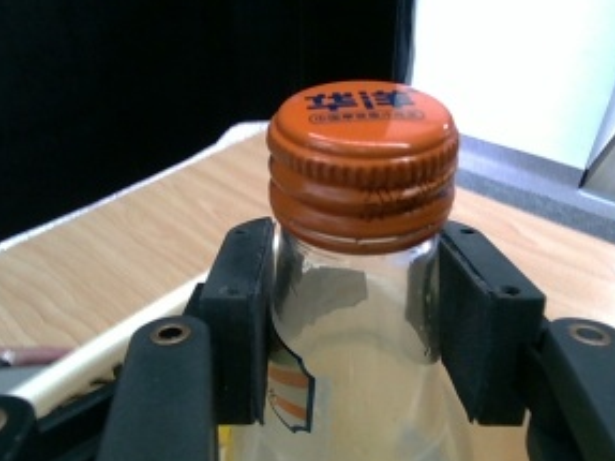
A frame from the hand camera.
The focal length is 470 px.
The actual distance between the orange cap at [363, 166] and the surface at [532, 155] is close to 1863 millimetres.
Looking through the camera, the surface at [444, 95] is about 1837 millimetres away.
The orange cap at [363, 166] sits 69 millimetres from the camera.
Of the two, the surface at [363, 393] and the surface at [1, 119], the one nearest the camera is the surface at [363, 393].
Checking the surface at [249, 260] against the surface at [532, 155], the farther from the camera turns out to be the surface at [532, 155].
